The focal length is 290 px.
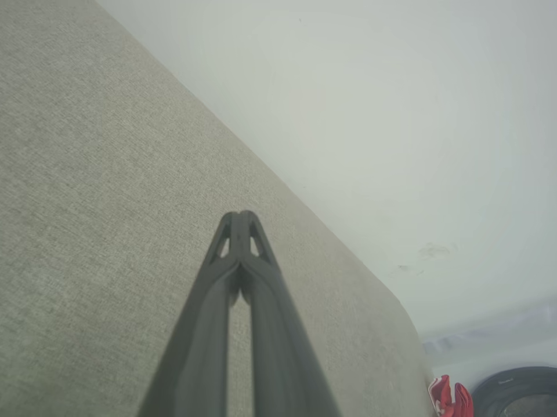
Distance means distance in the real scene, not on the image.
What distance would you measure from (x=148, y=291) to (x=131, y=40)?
0.331 m

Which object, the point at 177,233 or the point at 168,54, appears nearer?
the point at 177,233

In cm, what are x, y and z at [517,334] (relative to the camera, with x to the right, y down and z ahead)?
(83.3, 44.1, 105.1)

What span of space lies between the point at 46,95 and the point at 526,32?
0.733 metres

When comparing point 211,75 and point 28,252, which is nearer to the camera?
point 28,252

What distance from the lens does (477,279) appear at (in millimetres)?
917

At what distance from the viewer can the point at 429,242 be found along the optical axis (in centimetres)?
82.6

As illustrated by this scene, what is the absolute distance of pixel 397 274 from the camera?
0.911 meters

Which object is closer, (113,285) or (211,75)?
(113,285)

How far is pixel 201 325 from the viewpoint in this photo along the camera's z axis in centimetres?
6.0

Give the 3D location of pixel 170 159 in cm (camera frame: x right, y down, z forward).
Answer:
(-10.4, -4.7, 26.4)

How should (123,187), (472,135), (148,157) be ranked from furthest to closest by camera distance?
1. (472,135)
2. (148,157)
3. (123,187)

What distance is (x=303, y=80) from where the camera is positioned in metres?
0.558

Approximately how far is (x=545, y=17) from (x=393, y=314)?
1.943 ft

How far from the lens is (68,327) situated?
138 millimetres

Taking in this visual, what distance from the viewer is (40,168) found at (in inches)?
6.34

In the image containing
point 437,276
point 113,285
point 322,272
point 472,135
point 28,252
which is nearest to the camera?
point 28,252

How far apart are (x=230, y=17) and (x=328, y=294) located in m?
0.490

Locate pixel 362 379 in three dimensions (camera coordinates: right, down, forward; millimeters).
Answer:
(96, 197, 341)

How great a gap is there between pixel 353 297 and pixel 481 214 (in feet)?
1.739

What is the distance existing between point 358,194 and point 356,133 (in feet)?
0.542

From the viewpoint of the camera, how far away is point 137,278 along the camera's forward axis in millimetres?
180

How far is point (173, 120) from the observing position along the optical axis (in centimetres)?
30.4
